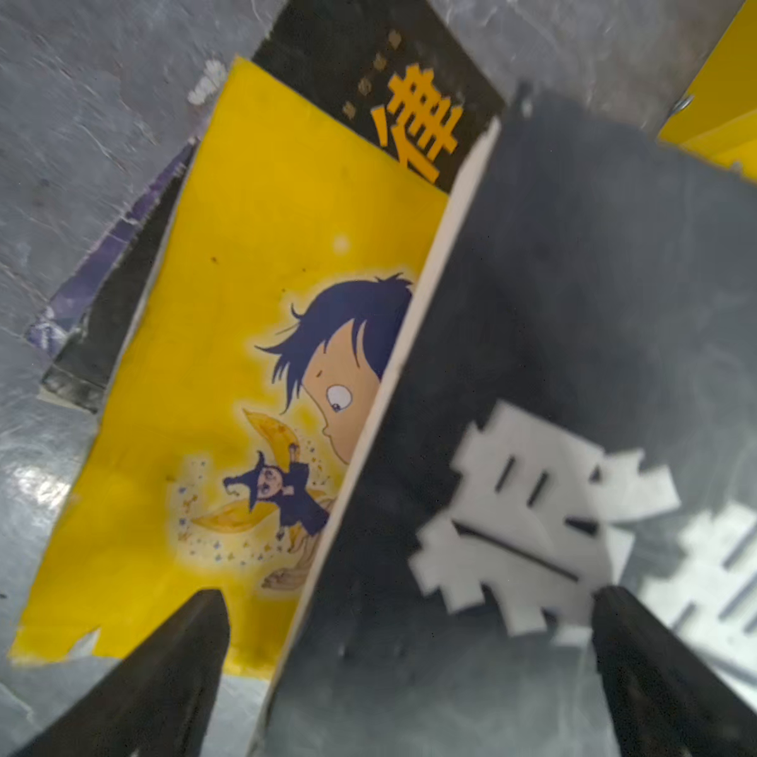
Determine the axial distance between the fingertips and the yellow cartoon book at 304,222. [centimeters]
5.3
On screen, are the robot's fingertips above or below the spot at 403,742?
above
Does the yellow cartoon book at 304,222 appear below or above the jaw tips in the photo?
above
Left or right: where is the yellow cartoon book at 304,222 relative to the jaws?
left
